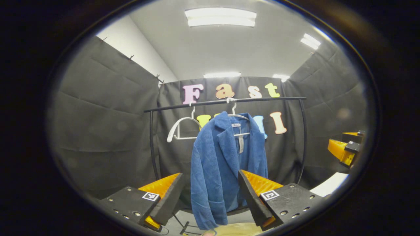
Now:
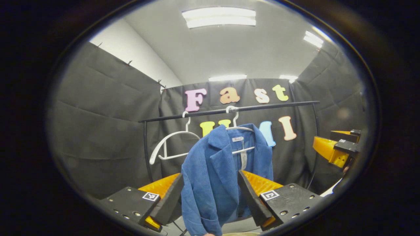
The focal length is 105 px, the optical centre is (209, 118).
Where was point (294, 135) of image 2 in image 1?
[285, 130]
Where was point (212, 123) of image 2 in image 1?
[208, 116]
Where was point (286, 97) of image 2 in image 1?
[277, 95]
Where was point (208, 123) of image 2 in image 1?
[204, 116]
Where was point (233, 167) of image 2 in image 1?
[234, 145]
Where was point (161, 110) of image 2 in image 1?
[159, 103]
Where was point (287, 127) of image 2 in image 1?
[278, 122]
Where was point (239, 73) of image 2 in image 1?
[233, 71]
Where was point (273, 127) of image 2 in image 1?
[264, 121]
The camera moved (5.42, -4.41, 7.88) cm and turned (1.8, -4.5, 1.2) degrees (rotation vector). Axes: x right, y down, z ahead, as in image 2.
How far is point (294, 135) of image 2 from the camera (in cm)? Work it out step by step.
Same point in image 1: (285, 130)
Lens distortion: too large to triangulate
Estimated depth ≈ 77.3 cm
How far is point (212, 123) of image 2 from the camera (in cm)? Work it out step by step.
Same point in image 1: (208, 116)
Lens distortion: small
Corrected for the turn = (208, 116) rotated by (-1.8, 4.5, -1.2) degrees = (216, 119)
Disparity in x = 216 − 212 = 4 px, too small to triangulate
Estimated depth ≈ 108.6 cm
